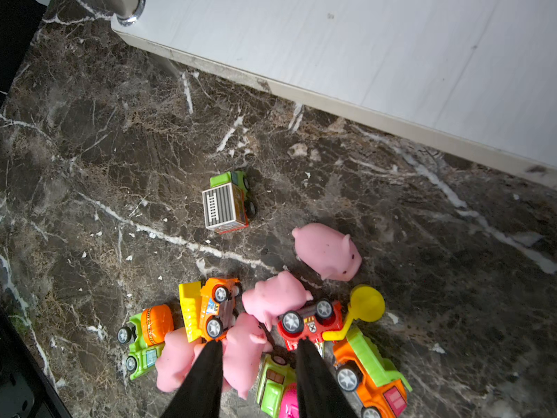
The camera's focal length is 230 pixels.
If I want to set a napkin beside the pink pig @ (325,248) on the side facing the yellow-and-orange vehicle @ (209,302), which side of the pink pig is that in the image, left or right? Left
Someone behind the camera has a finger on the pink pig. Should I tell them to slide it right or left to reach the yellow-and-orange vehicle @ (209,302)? Left
